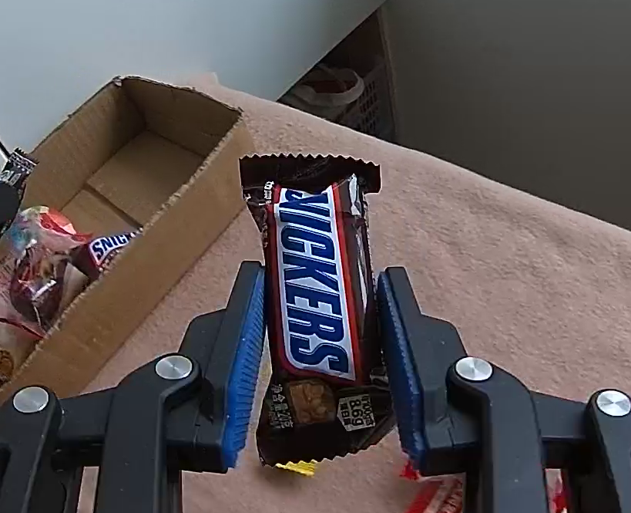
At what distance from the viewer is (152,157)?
15.27 inches

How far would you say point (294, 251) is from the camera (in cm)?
11.2

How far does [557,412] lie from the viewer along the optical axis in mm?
73

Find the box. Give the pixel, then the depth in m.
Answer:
(191,201), 0.283 m

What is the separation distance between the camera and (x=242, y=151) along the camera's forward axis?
30.7 centimetres

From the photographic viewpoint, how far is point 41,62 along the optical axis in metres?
0.346

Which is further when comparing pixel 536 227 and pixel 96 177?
pixel 96 177

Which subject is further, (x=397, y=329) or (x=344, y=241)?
(x=344, y=241)

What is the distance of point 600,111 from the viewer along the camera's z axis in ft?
2.038

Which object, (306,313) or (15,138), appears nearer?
(306,313)

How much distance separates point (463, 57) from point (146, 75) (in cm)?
52.9

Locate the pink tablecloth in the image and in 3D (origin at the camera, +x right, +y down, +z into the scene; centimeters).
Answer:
(622, 302), at (17.5, 3.5, 23.3)

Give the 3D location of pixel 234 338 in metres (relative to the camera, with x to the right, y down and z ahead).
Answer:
(-0.015, 0.016, 0.087)

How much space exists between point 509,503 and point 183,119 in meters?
0.365

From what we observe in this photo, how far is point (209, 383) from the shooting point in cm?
7.7

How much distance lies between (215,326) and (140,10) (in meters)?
0.426

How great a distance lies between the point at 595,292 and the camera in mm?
241

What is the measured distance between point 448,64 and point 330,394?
77.2cm

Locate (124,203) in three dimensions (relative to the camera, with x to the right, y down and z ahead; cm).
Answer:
(-15.5, -3.8, 36.2)
